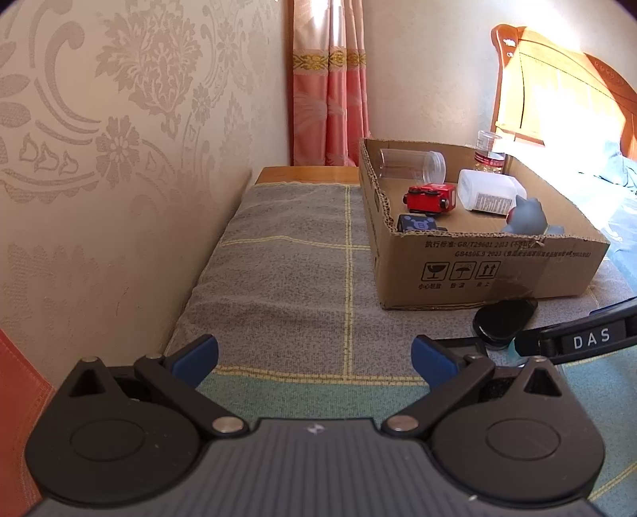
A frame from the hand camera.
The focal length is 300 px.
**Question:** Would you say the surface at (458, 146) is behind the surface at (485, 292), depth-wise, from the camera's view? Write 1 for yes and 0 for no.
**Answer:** 1

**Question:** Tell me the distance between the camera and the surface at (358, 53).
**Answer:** 32.6 in.

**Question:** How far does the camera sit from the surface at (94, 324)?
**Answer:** 5.4 in.

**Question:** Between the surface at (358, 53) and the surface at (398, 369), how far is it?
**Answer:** 40.7 in.

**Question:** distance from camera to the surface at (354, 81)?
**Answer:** 33.7 in.

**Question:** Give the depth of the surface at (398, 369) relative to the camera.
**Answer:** 7.9 in.

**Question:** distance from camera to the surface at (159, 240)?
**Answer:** 8.5 in.

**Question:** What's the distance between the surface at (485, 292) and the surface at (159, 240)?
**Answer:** 10.9 in.

